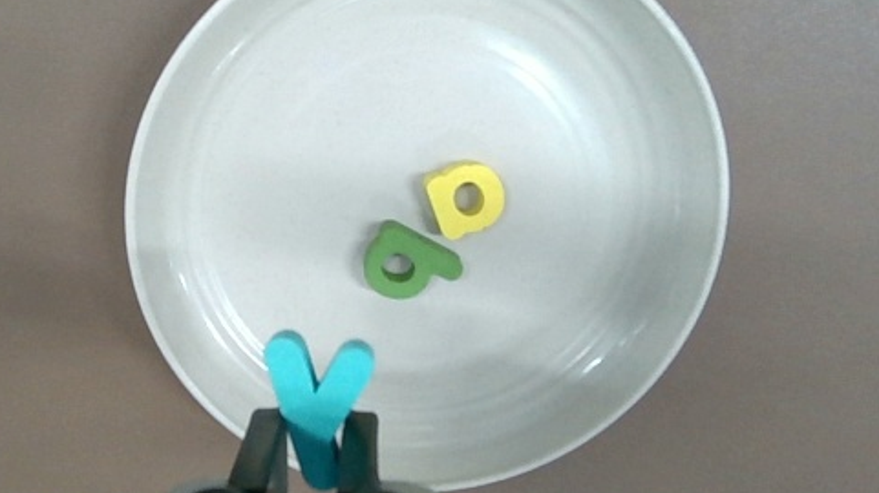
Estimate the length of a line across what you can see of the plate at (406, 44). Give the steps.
Physical size ≈ 19.5 cm
Opposite edges: (145, 110), (713, 273)
Apparent size = √((713 − 145)² + (273 − 110)²) = 591 px
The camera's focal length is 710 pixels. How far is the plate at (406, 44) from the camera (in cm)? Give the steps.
Depth = focal length × physical size / apparent size = 710 × 19.5 / 591 = 23.4 cm
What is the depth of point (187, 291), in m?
0.24
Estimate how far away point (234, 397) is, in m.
0.25
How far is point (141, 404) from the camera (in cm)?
26.7
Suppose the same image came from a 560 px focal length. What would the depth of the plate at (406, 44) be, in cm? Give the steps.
Depth = focal length × physical size / apparent size = 560 × 19.5 / 591 = 18.5 cm
